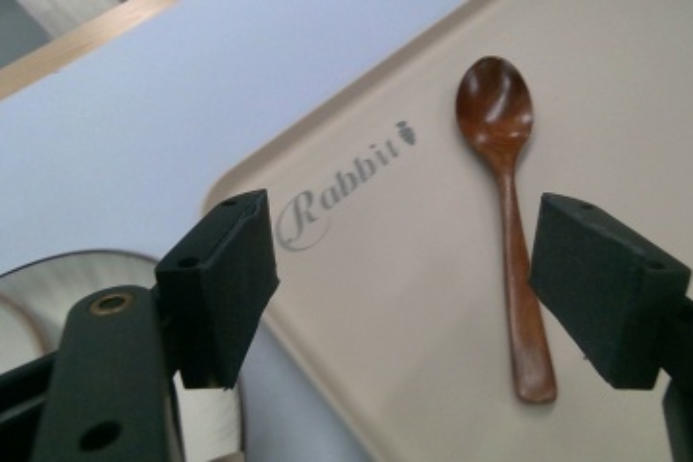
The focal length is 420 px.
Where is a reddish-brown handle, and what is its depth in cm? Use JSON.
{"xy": [532, 370], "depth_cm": 16.6}
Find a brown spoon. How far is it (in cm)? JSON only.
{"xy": [493, 106], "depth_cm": 22.9}
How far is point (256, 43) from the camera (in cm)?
32.0
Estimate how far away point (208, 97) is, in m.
0.295
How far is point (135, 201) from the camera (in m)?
0.253
